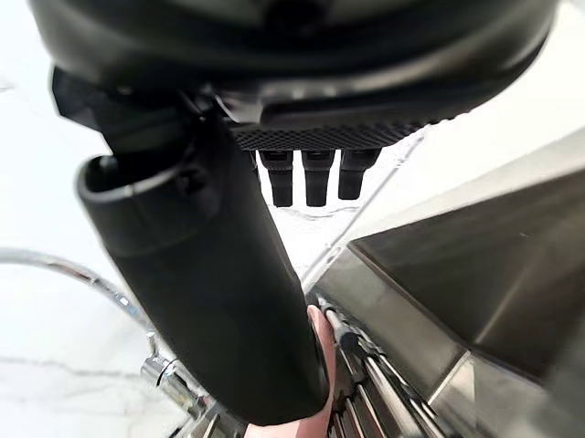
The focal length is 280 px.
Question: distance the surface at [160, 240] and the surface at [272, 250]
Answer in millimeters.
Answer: 23 mm

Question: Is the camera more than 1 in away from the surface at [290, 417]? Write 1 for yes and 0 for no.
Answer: 1

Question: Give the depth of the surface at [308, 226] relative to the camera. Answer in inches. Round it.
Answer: 20 in

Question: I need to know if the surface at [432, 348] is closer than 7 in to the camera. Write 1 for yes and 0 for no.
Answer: 0

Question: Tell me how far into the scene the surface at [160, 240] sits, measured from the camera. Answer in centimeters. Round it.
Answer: 5 cm

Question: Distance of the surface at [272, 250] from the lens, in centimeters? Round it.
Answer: 6 cm

